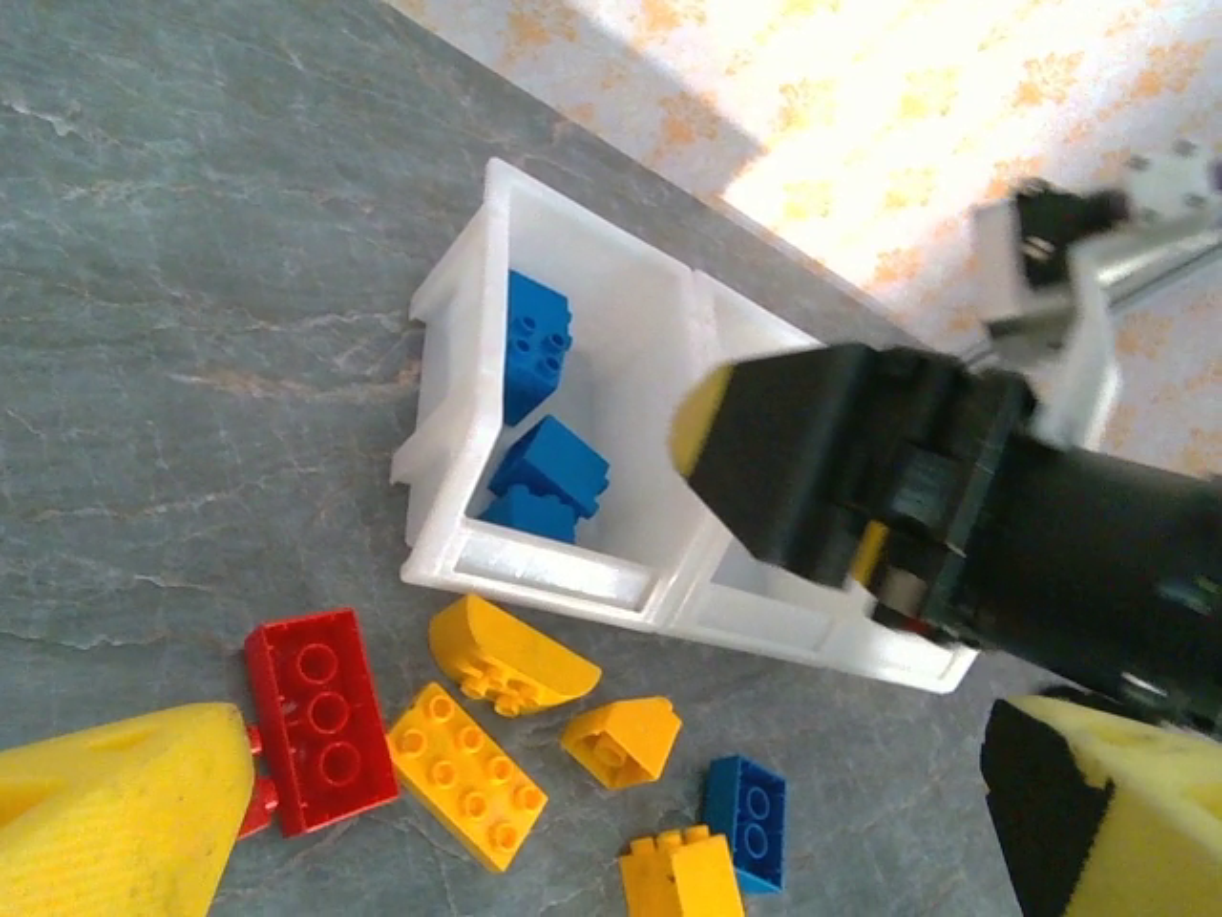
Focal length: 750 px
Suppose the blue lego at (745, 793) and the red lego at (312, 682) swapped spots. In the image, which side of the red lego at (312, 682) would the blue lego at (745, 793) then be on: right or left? left
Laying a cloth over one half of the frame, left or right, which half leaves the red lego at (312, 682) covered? left
